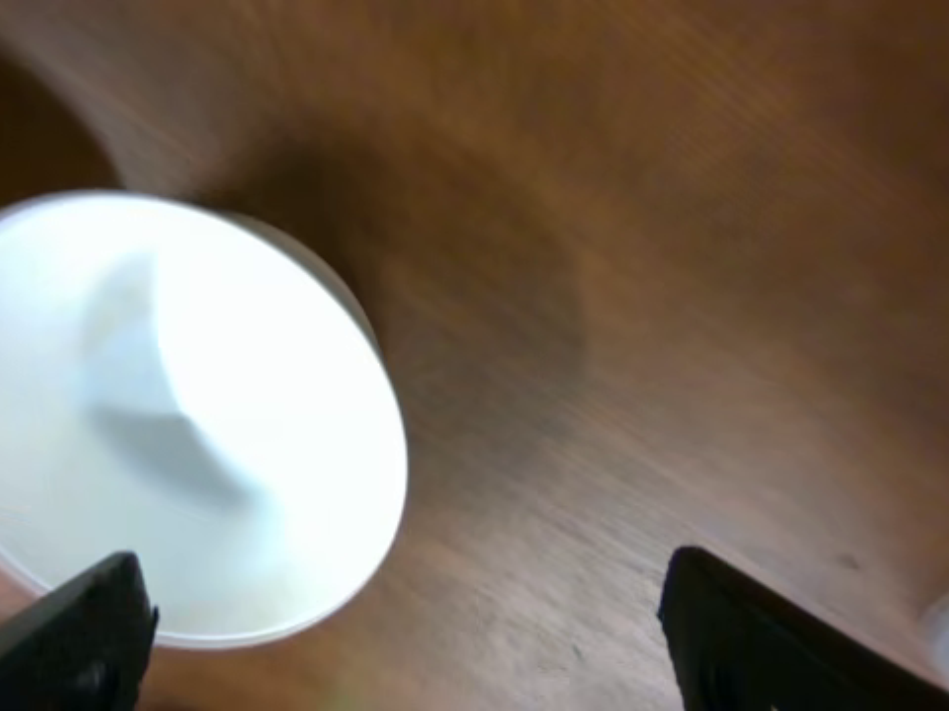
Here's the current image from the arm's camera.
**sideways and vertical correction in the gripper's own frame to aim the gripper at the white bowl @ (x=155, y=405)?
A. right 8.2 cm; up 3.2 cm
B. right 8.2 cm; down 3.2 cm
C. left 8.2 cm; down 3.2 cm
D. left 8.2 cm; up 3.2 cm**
C

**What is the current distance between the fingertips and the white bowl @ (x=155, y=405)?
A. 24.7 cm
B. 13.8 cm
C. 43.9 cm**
B

